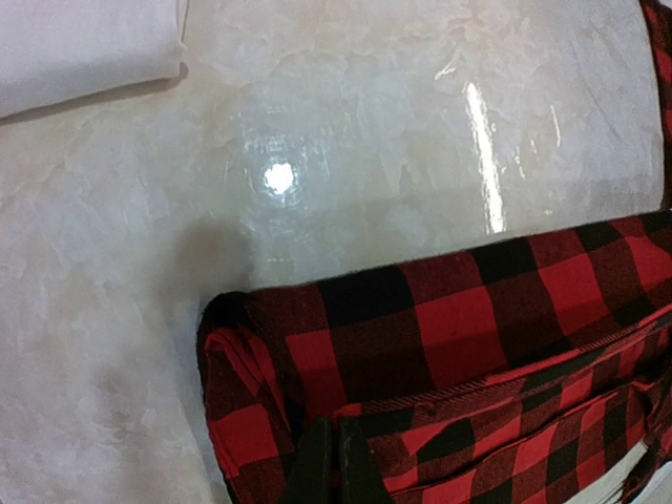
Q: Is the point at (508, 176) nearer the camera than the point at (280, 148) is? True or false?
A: false
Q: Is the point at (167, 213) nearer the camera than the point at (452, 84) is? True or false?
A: true
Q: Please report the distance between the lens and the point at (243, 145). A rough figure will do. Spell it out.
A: sixteen centimetres
